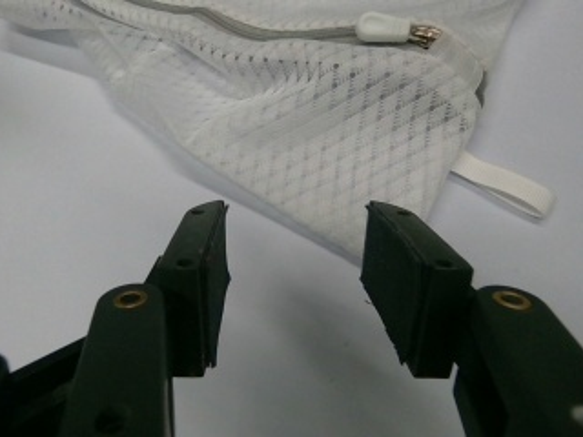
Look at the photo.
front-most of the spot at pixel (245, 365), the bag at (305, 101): The spot at pixel (245, 365).
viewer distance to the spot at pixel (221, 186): 6.3 in.
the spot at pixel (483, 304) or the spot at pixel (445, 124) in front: The spot at pixel (483, 304).
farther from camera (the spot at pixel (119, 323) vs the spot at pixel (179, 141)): The spot at pixel (179, 141).
